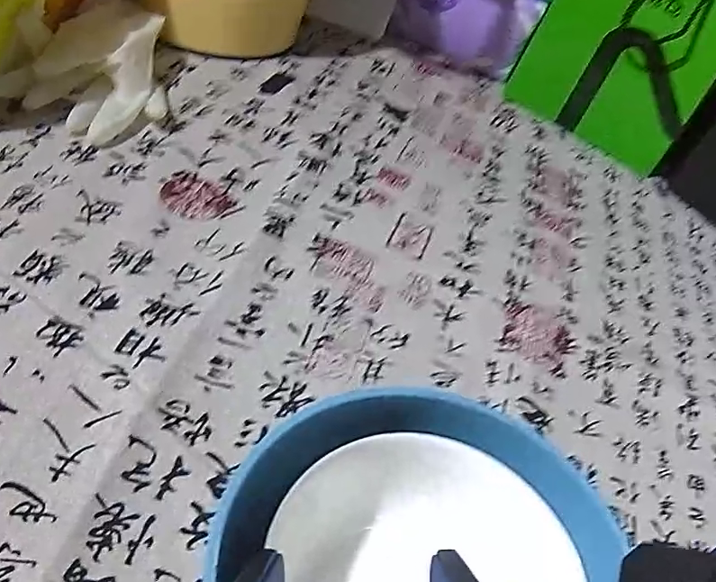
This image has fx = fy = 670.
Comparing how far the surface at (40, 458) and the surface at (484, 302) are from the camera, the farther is the surface at (484, 302).
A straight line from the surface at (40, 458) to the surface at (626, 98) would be 601 mm long.
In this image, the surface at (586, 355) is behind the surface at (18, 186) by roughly 59 mm.
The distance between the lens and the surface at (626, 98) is 616 mm.
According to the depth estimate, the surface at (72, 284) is 308 mm from the camera.
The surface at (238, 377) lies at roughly 303 mm from the camera.
